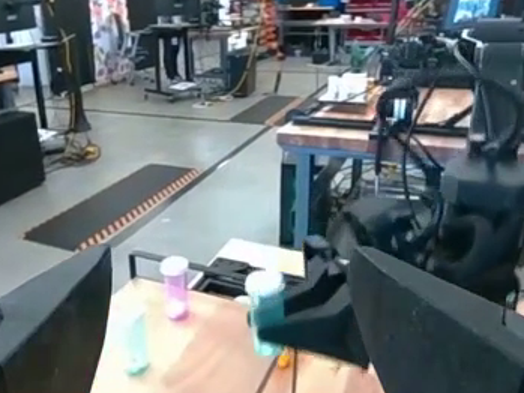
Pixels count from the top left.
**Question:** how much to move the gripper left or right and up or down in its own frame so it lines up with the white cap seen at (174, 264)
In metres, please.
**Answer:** left by 0.033 and down by 0.184

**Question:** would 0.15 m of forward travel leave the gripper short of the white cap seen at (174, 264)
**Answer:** Yes.

